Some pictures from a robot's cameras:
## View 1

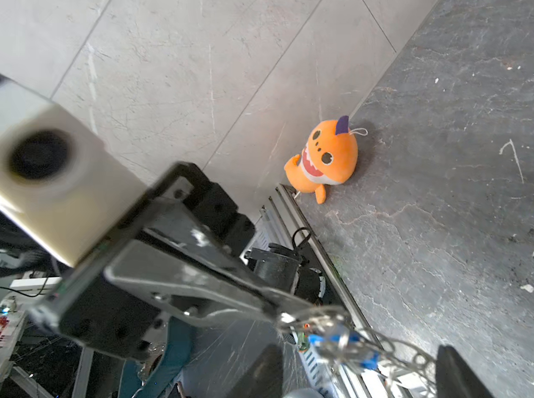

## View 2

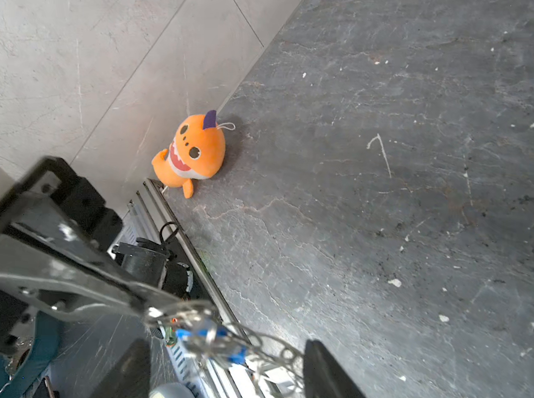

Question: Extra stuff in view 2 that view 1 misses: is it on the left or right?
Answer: right

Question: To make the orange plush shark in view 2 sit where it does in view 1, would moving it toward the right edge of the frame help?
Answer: yes

